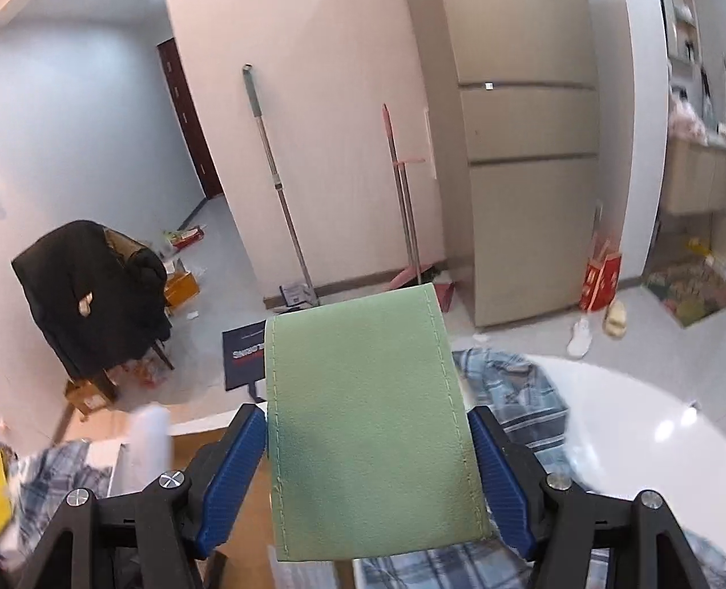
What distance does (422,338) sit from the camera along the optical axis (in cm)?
12.1

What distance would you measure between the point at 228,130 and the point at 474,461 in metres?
1.526

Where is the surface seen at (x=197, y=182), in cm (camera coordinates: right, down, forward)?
(-198.7, -139.0, 377.0)

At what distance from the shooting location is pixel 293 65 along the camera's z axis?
116.6cm

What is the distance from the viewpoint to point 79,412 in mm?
1381

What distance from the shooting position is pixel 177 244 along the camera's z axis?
110.88 inches

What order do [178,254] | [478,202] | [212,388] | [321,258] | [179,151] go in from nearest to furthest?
[478,202] → [212,388] → [321,258] → [178,254] → [179,151]

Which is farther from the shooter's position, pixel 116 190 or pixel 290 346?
pixel 116 190

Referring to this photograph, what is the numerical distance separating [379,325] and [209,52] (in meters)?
1.520

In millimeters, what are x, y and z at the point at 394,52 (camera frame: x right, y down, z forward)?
(126, -974, 1160)

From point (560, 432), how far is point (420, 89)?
4.566 feet

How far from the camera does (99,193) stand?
199.0 centimetres

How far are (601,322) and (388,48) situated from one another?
144.8 centimetres

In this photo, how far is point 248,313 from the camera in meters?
1.799

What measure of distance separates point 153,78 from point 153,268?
3135 mm

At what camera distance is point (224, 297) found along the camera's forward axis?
1.994 metres

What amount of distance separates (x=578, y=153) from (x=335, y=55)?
97.1 centimetres

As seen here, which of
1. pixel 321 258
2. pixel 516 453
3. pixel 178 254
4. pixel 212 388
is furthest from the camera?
pixel 178 254

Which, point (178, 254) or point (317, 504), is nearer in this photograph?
point (317, 504)

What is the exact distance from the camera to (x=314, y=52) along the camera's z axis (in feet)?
3.741

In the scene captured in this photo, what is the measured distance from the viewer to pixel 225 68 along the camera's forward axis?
3.706ft

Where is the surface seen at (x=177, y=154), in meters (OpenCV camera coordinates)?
(-2.052, -1.597, 3.313)

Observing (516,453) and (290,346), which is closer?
(516,453)
